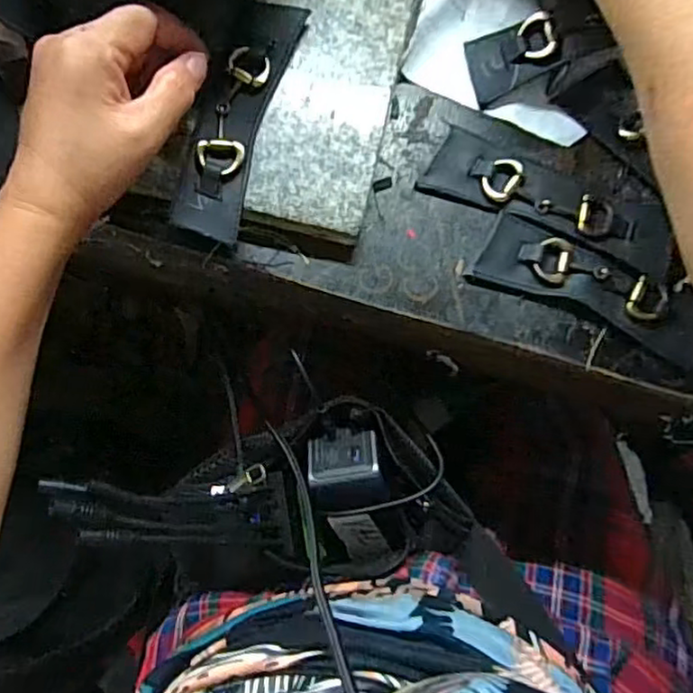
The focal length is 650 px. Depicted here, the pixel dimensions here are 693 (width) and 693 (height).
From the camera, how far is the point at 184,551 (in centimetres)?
42.2

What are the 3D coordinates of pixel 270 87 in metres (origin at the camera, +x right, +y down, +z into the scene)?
(-0.044, -0.143, 0.360)

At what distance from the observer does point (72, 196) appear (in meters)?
0.293

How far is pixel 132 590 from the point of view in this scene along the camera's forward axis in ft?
1.581

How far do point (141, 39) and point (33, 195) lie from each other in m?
0.089

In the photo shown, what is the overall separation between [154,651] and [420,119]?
0.389 metres

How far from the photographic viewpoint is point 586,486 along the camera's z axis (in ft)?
1.862

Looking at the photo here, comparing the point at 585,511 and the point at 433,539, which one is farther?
the point at 585,511

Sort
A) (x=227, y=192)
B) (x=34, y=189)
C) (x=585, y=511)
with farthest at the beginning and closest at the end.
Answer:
(x=585, y=511), (x=227, y=192), (x=34, y=189)

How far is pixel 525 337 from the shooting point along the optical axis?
1.235 feet

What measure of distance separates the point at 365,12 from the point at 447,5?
49mm

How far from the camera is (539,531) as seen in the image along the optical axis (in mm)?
538

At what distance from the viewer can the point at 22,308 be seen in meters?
0.287

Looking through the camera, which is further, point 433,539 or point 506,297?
point 433,539

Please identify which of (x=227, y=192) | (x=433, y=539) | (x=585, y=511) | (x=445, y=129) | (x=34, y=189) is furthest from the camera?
(x=585, y=511)

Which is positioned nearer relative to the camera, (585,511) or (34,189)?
(34,189)

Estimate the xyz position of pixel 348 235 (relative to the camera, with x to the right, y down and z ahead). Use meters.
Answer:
(-0.001, -0.060, 0.359)

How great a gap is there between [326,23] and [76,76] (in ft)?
0.504

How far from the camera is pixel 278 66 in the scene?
36.0 centimetres

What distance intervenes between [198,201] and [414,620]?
0.261m

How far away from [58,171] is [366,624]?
291 mm

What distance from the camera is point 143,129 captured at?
29.5cm

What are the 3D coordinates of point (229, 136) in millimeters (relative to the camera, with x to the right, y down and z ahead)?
(-65, -114, 351)
